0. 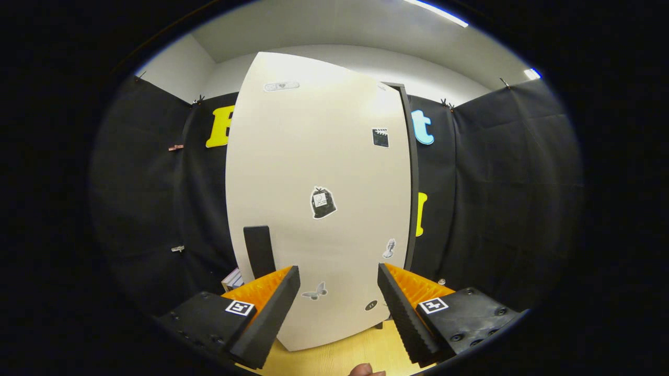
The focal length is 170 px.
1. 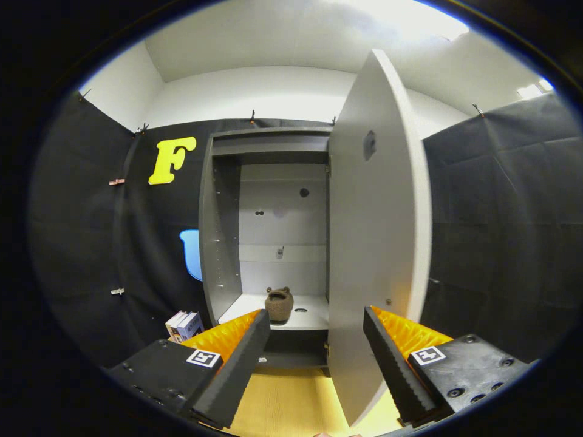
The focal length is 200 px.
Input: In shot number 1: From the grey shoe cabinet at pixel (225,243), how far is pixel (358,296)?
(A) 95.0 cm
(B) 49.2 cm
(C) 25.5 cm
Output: (B)
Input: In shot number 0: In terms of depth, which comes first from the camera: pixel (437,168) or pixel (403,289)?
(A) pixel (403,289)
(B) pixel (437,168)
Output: (A)
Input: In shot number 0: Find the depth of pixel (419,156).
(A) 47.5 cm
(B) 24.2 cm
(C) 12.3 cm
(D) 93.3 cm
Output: (D)
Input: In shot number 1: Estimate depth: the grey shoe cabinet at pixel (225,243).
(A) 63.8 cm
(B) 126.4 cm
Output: (A)
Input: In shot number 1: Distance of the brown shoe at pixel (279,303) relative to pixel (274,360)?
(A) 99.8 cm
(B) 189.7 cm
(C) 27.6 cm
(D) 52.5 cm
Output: (C)
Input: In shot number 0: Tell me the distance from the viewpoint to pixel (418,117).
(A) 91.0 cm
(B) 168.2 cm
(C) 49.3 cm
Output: (A)
